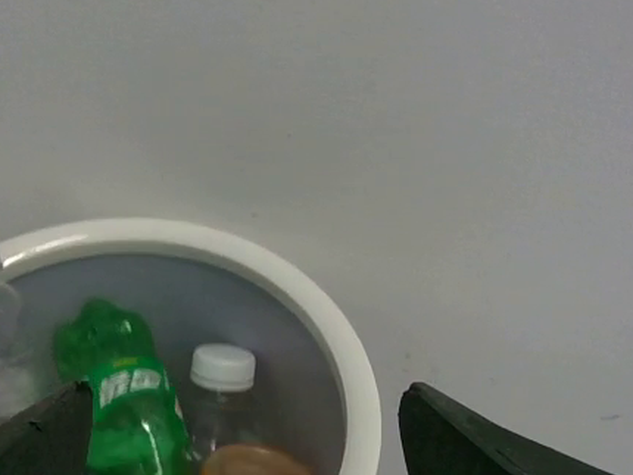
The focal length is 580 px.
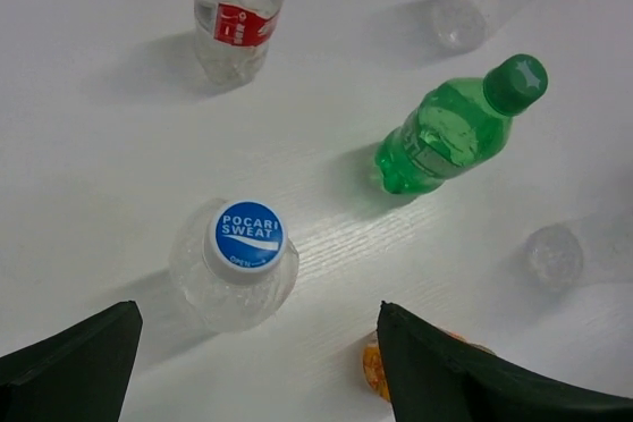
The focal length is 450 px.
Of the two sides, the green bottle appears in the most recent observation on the right.
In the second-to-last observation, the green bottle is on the left.
